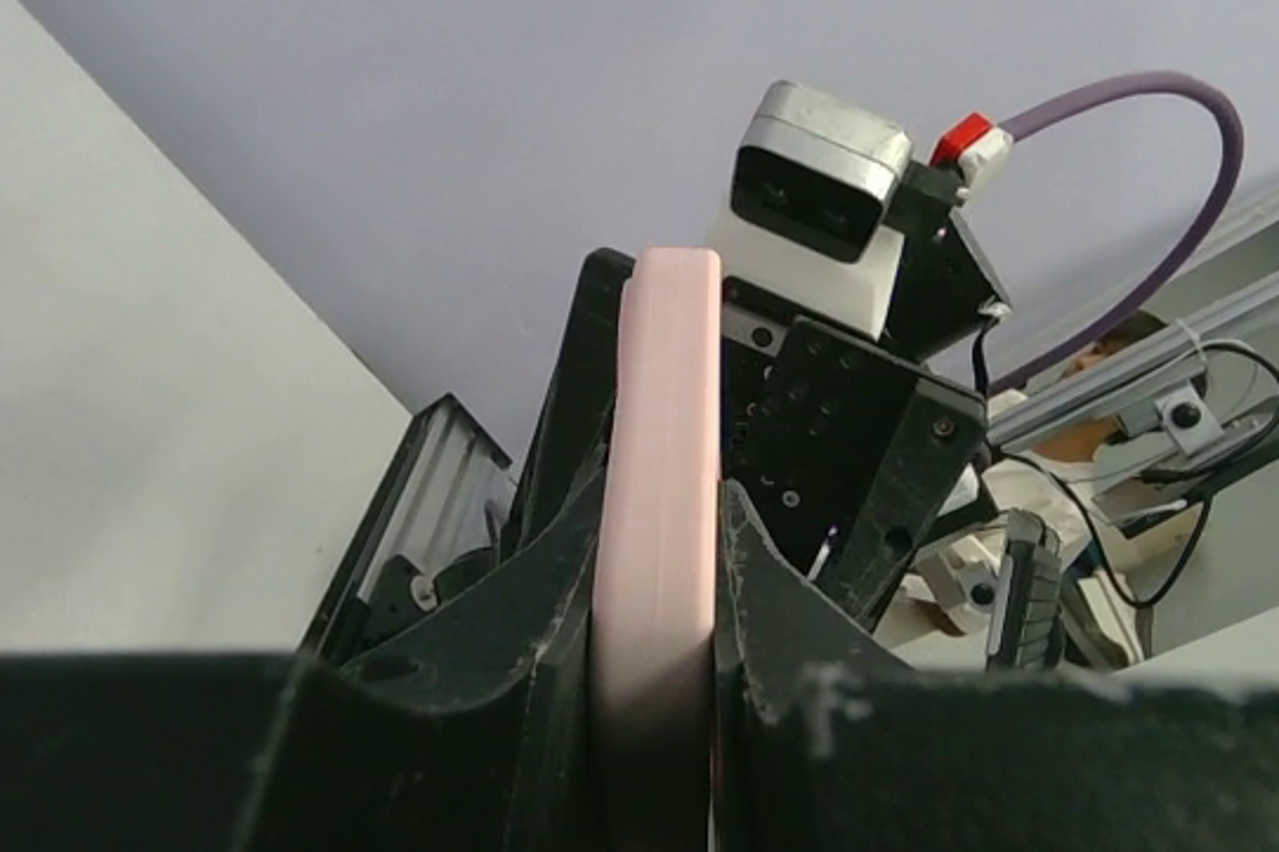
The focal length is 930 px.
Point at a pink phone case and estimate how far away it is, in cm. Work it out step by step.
Pixel: (657, 541)
Opposite edges: (592, 592), (712, 596)
Span in the image = √((712 - 592)² + (596 - 592)²) = 120 px
True span ≈ 1.3 cm
Depth = focal length · true span / span in the image = 930 · 1.3 / 120 = 10.1 cm
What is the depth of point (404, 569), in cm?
67.6
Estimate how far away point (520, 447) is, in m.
0.90
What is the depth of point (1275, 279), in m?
0.77
